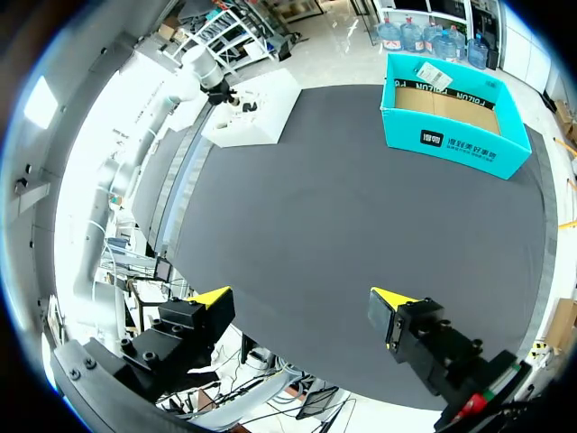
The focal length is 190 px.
Q: Please compare the spot at x=354, y=109 and the spot at x=354, y=342 and say which is nearer to the camera.
A: The spot at x=354, y=342
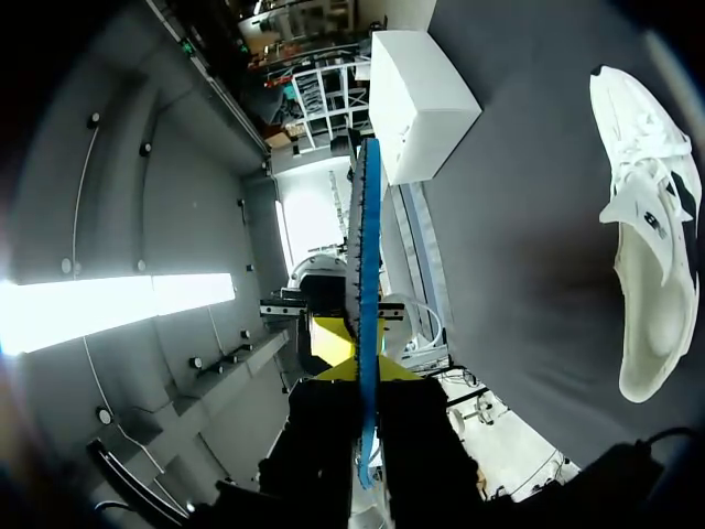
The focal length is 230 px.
Q: Please compare the spot at x=213, y=186 and the spot at x=281, y=155 and say which is nearer to the camera.
A: The spot at x=213, y=186
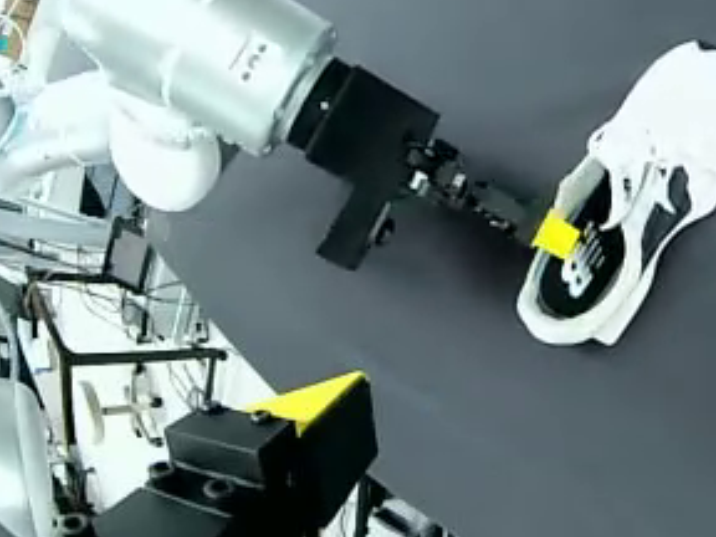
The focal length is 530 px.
Q: Please compare the spot at x=302, y=304 and the spot at x=488, y=165 and say which is nearer to the camera.
A: The spot at x=488, y=165
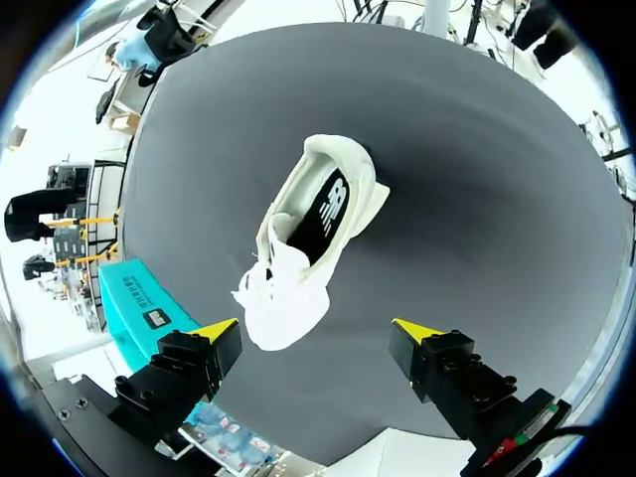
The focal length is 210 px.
Q: Please compare the spot at x=168, y=153 and the spot at x=472, y=275 and say which is nearer to the camera.
A: The spot at x=472, y=275
